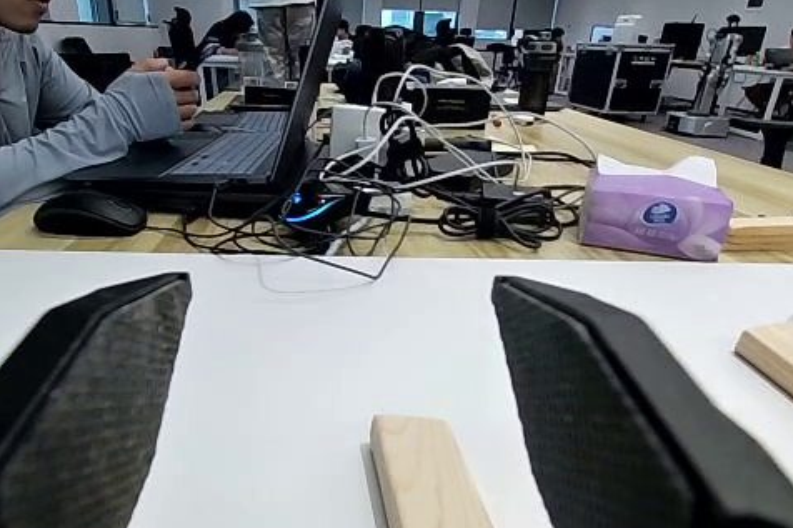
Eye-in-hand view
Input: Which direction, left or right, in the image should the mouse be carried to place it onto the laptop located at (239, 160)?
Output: Right.
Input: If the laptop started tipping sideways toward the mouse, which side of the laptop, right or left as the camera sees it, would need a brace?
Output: Left.
